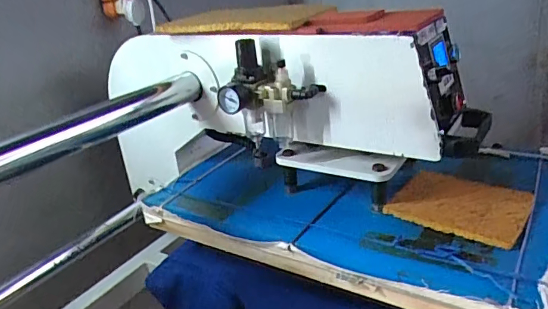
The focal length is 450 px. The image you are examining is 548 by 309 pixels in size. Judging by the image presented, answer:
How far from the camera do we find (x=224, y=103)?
63.8 cm

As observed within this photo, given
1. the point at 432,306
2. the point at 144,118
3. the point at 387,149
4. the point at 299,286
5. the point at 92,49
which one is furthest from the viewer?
the point at 92,49

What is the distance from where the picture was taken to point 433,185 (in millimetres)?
705

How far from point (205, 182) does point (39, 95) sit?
699 millimetres

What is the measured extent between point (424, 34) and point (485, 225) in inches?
10.21

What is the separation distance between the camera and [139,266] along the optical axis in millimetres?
1027

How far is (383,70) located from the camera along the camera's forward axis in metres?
0.57

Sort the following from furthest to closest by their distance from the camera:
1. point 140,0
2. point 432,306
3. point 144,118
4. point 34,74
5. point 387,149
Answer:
1. point 34,74
2. point 140,0
3. point 144,118
4. point 387,149
5. point 432,306

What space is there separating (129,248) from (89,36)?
0.51 m

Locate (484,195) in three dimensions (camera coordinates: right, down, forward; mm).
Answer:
(307, 60, 659)

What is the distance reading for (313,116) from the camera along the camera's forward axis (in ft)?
2.14

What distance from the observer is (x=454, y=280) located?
0.52 metres

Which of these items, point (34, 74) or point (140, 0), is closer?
point (140, 0)

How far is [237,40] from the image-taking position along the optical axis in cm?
63.0

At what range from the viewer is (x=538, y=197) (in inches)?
25.66

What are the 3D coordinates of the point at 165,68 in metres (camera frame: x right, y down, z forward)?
(-0.190, -0.150, 0.795)

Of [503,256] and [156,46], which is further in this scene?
[156,46]

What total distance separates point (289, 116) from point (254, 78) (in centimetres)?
7.3

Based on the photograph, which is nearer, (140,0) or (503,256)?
(503,256)

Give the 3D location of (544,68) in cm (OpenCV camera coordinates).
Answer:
(92.5, -29.4, 154.5)

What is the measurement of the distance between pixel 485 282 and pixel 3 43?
1230 mm

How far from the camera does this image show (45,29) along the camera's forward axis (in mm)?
1111

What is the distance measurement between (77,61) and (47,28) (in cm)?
9.8
